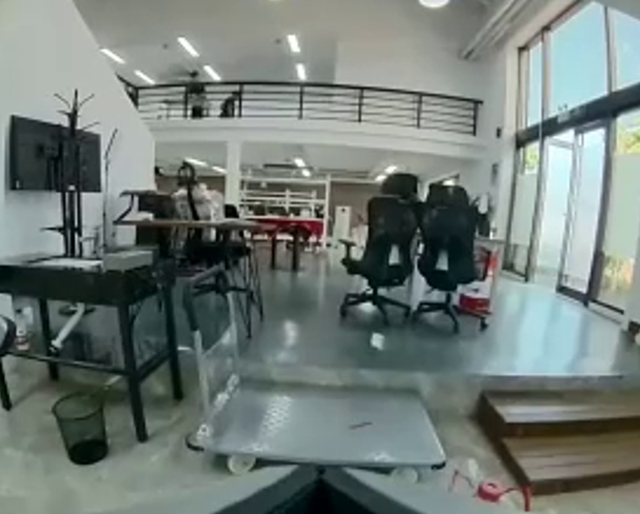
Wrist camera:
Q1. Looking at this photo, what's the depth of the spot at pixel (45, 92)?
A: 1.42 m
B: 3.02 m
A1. B: 3.02 m

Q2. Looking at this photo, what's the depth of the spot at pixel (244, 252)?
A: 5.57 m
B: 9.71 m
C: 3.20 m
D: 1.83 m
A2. C: 3.20 m

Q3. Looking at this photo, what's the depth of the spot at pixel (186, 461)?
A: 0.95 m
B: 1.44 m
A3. B: 1.44 m

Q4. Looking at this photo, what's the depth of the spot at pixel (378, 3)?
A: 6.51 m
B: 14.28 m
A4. A: 6.51 m

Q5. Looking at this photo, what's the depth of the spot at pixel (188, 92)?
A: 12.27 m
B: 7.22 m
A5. B: 7.22 m

